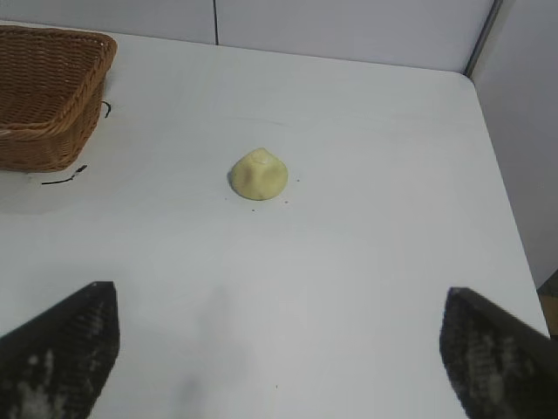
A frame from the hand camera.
**Question:** How far should the jaws open to grab the pastry located at 259,174?
a. 2.2 in b. 1.0 in
**Answer:** a

**Question:** what is distance of the basket located at 48,92 to the camera
a. 22.8 in b. 44.9 in c. 11.6 in d. 88.4 in
**Answer:** a

